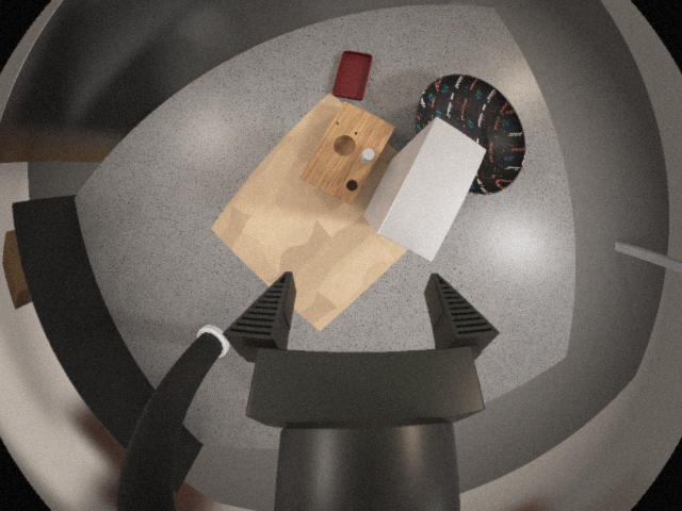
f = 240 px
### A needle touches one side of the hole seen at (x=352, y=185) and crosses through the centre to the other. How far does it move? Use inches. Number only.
0.8

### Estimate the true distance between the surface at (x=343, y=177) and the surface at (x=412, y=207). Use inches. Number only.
9.0

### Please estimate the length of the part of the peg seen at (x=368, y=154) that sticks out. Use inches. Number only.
1.6

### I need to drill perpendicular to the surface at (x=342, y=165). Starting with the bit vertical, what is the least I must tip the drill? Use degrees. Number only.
0

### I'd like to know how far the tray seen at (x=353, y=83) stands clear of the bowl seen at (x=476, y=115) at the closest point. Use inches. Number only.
4.3

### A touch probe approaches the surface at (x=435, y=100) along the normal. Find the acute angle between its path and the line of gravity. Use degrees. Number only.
48

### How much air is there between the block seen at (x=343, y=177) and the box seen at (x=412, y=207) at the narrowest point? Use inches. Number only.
1.0

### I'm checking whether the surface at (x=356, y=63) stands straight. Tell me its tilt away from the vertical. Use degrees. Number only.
90

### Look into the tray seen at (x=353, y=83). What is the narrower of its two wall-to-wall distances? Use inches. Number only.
2.2

